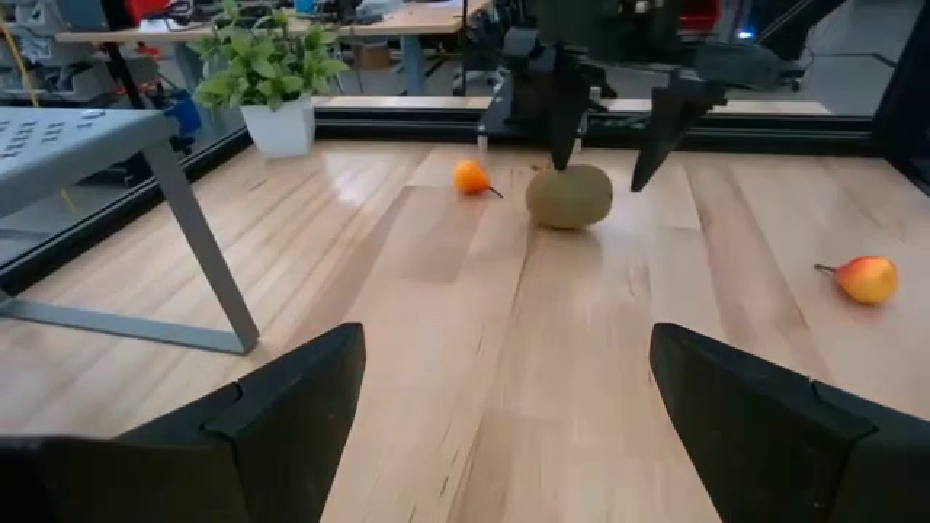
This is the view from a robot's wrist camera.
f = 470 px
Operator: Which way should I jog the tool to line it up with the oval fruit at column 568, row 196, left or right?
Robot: right
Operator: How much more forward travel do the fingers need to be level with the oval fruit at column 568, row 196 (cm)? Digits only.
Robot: 27.3
